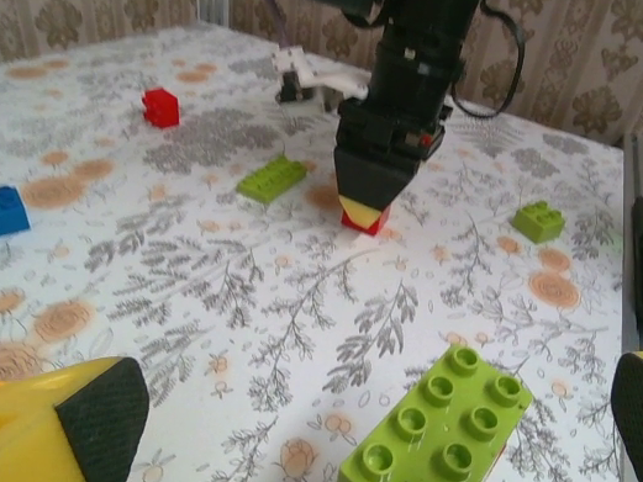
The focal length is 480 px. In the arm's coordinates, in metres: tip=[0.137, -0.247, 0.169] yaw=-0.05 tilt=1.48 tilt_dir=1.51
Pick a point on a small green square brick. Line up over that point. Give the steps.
Small green square brick: pixel (538, 220)
Where the gripper would land: below the image
Error right in the image ≈ 0.163 m
Error up in the image ≈ 0.287 m
Image right, in the arm's axes = (cos(yaw), sin(yaw)) = (cos(-0.05), sin(-0.05)) = (0.999, -0.050)
Image up, in the arm's axes = (-sin(yaw), cos(yaw)) = (0.050, 0.999)
Move = error right × image right + error up × image up = 0.163 × (0.999, -0.050) + 0.287 × (0.050, 0.999) = (0.177, 0.279) m
Target = tip + move = (0.137, -0.247) + (0.177, 0.279) = (0.314, 0.032) m
Distance to move = √(0.177² + 0.279²) = 0.330 m
Lined up before moving (within 0.02 m)? 0.330 ≥ 0.02, so no
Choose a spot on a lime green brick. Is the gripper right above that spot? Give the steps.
Lime green brick: pixel (280, 175)
Where the gripper would land: below the image
Error right in the image ≈ -0.065 m
Error up in the image ≈ 0.317 m
Image right, in the arm's axes = (cos(yaw), sin(yaw)) = (cos(-0.05), sin(-0.05)) = (0.999, -0.050)
Image up, in the arm's axes = (-sin(yaw), cos(yaw)) = (0.050, 0.999)
Move = error right × image right + error up × image up = -0.065 × (0.999, -0.050) + 0.317 × (0.050, 0.999) = (-0.049, 0.320) m
Target = tip + move = (0.137, -0.247) + (-0.049, 0.320) = (0.088, 0.073) m
Distance to move = √((-0.049)² + 0.320²) = 0.324 m
Lined up (within 0.02 m)? 0.324 ≥ 0.02, so no
